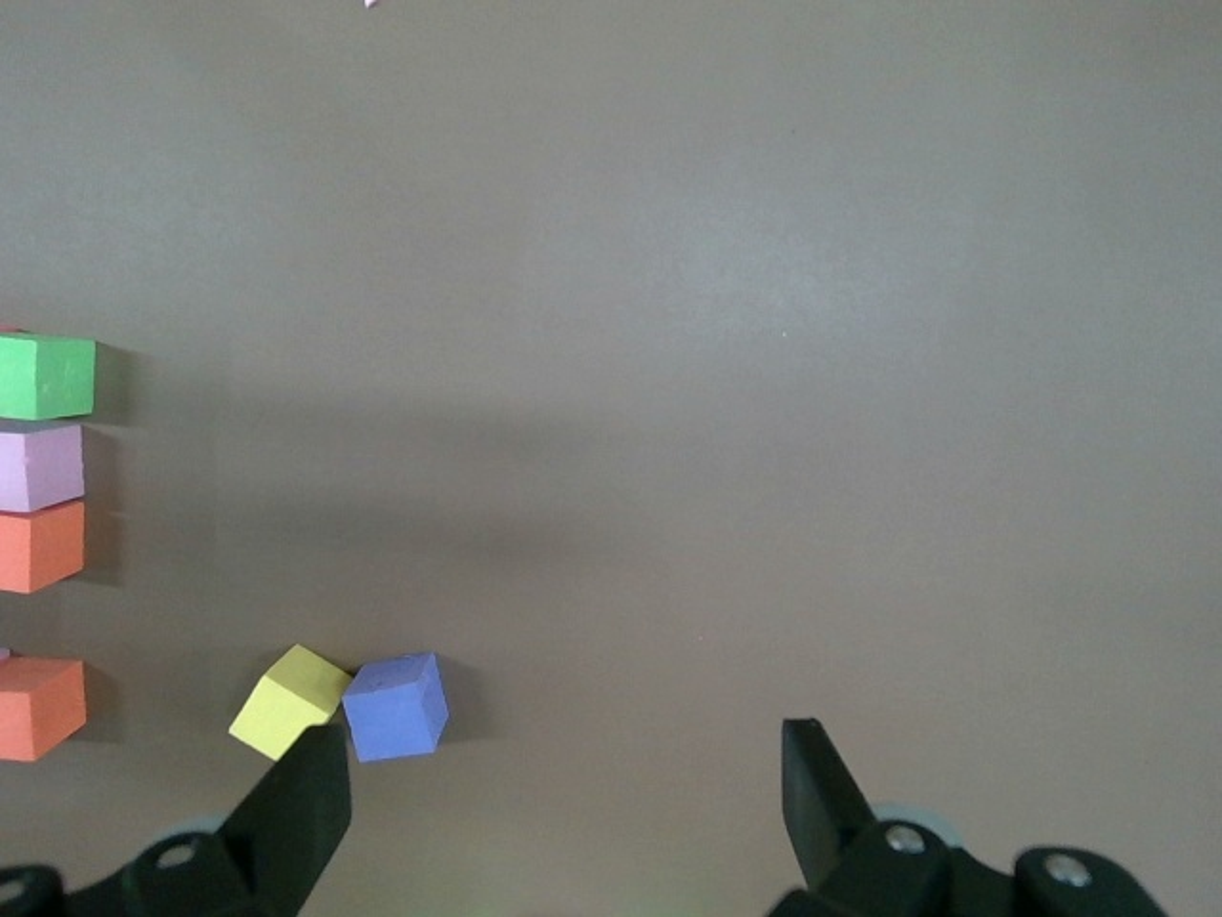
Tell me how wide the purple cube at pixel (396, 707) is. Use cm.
about 7.4 centimetres

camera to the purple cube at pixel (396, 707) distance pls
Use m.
about 0.573 metres

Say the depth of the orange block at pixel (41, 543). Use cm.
about 56.4 centimetres

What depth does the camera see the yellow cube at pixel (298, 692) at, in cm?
about 57.2 centimetres

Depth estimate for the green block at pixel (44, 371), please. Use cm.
about 54.1 centimetres

